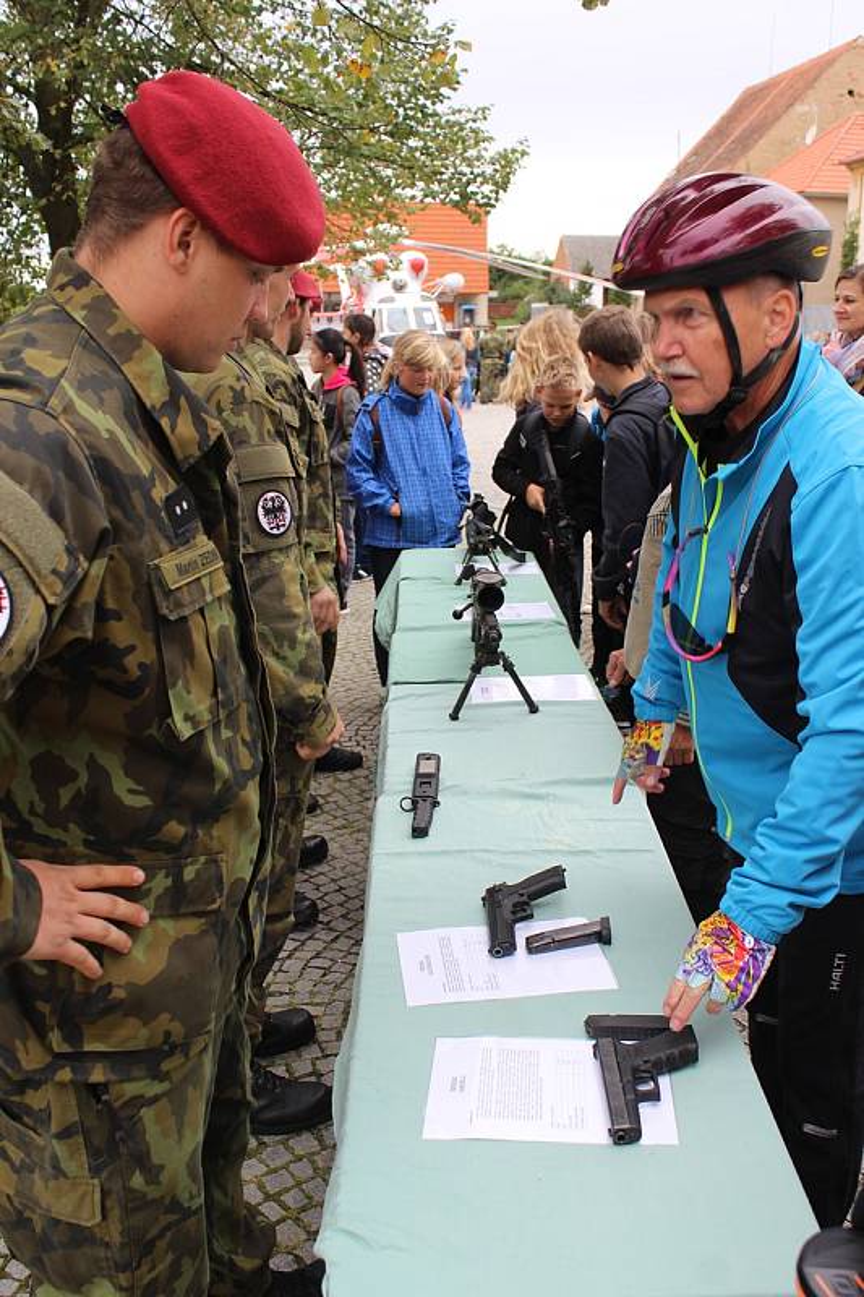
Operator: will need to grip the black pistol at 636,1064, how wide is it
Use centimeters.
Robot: approximately 15.3 cm
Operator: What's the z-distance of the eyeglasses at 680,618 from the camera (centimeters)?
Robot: approximately 194.4 cm
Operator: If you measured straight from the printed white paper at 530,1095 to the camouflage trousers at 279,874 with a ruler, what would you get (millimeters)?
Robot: approximately 955 mm
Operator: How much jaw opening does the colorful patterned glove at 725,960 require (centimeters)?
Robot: approximately 9.5 cm
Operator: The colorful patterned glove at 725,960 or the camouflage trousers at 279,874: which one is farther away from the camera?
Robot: the camouflage trousers
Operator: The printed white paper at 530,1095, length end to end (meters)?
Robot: approximately 0.278 m
